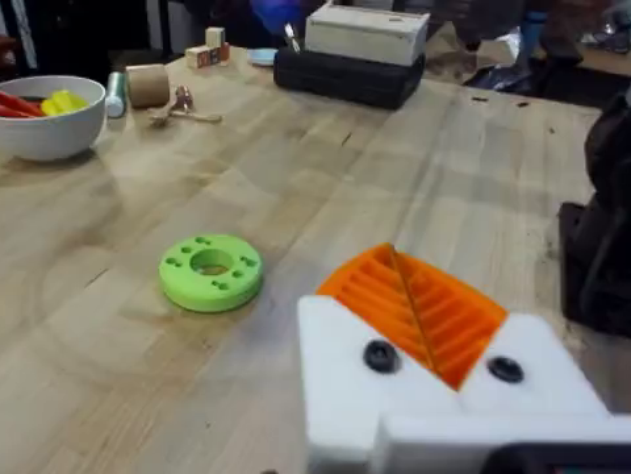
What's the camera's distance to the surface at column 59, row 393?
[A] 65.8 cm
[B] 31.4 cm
B
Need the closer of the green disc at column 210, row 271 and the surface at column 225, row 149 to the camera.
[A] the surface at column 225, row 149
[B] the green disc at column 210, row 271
B
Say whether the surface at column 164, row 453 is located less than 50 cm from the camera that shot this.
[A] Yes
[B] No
A
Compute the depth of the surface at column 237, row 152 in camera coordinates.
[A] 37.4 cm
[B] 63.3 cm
B
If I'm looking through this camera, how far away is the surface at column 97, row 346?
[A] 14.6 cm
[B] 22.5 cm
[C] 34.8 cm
C
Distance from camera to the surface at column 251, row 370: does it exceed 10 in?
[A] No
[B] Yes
B
